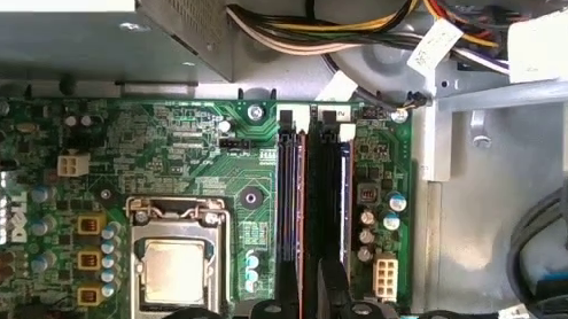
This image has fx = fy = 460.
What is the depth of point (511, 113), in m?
0.242
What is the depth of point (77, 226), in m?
0.234
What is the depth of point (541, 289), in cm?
23.4
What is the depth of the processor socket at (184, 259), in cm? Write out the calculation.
True size ≈ 4.6 cm
Endpoints: (132, 259), (224, 259)
Apparent size = 224 - 132 = 92 px
Distance = focal length * true size / apparent size = 460 * 4.6 / 92 = 23.0 cm
